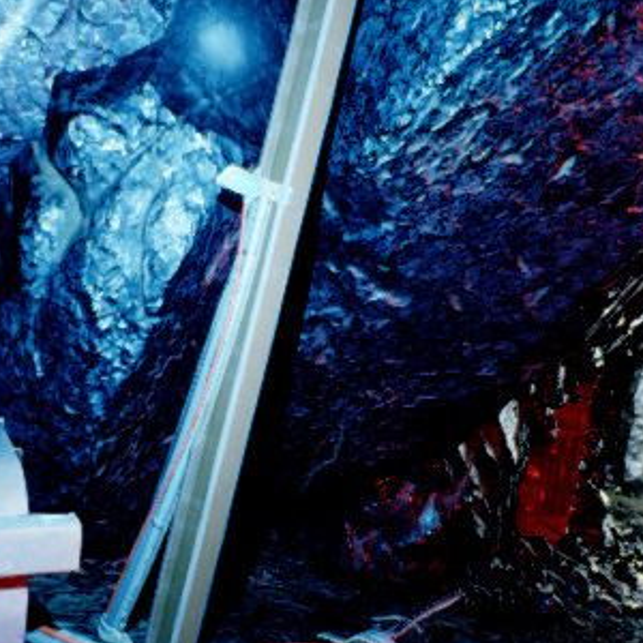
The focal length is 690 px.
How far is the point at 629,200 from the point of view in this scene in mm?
3153

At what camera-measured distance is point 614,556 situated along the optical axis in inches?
276

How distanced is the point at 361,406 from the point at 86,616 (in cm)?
184

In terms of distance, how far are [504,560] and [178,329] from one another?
12.8 feet

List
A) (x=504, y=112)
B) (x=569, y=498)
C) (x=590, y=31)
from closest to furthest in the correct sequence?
1. (x=590, y=31)
2. (x=504, y=112)
3. (x=569, y=498)

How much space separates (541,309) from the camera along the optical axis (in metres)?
3.56

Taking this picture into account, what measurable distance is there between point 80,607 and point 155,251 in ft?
5.73

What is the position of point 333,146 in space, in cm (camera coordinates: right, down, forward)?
(5, -72, 302)

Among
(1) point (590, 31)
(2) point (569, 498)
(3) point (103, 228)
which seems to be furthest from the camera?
(2) point (569, 498)

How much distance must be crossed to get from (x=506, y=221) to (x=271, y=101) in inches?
47.9

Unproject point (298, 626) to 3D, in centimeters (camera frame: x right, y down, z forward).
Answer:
(-12, 163, 346)

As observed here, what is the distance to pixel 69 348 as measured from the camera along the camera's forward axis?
310 centimetres

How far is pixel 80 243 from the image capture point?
3046 millimetres

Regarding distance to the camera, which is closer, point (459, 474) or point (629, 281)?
point (629, 281)

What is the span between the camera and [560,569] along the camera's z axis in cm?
583

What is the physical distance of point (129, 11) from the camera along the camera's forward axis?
9.85 feet

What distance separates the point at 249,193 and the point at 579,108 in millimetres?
1339

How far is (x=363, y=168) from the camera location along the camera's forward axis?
2.95 meters

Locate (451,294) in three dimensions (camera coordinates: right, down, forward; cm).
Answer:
(64, -11, 347)

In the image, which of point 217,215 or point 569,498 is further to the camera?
point 569,498

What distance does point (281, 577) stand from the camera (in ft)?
13.9

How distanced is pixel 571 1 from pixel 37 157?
221cm

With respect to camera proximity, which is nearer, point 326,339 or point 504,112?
point 504,112
